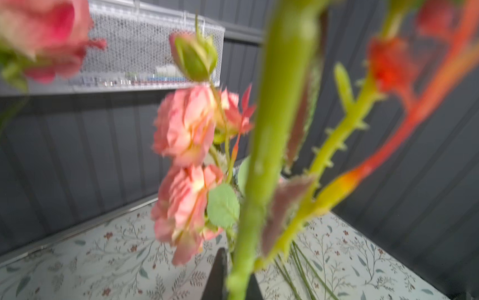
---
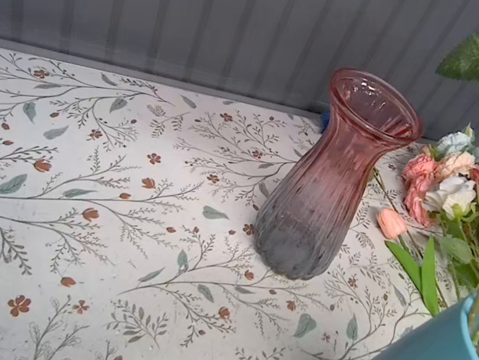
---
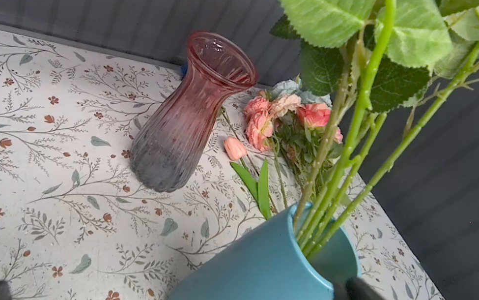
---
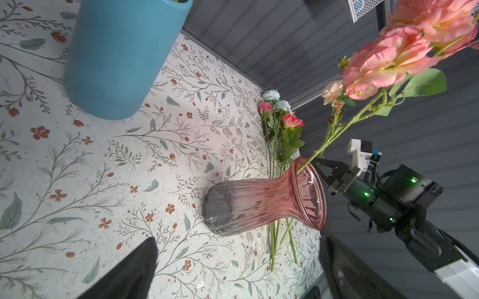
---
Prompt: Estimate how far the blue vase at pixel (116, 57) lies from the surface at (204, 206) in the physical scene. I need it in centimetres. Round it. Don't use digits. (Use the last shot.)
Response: Twenty-seven centimetres

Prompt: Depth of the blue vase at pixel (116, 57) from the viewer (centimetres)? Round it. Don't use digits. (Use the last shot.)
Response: Eighteen centimetres

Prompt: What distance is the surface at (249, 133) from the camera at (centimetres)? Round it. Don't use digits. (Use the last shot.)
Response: Fifty-six centimetres

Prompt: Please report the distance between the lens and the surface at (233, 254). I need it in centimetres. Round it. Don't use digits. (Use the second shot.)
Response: Fifty centimetres

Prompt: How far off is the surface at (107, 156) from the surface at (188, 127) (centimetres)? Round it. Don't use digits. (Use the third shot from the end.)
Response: Twelve centimetres

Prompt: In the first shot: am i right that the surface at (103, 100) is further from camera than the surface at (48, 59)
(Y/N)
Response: Y

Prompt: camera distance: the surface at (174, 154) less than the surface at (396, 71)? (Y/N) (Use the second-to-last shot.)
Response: N

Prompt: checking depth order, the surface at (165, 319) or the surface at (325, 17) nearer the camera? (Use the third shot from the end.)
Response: The surface at (165, 319)

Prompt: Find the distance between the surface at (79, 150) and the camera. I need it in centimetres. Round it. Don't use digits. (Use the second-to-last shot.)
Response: Forty-six centimetres

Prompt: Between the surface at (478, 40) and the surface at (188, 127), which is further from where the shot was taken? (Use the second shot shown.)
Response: The surface at (188, 127)

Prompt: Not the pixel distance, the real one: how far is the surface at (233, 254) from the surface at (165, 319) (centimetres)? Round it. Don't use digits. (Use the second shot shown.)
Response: Ten centimetres

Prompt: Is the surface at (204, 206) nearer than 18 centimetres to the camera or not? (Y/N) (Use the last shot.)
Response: N

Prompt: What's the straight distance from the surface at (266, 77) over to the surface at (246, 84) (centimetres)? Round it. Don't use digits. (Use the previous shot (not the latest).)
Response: Fifty-six centimetres

